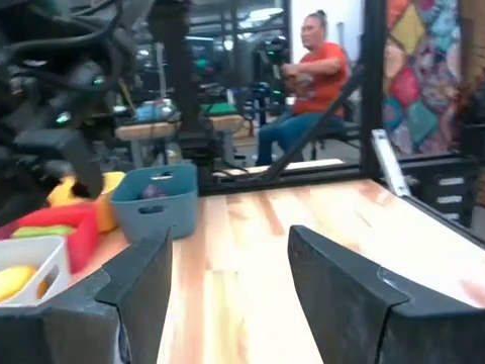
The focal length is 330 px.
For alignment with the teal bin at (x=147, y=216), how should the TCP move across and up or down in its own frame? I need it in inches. Move 4 inches to the left and 7 inches down.
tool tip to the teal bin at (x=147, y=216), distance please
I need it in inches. Around 17 inches, I'd say.
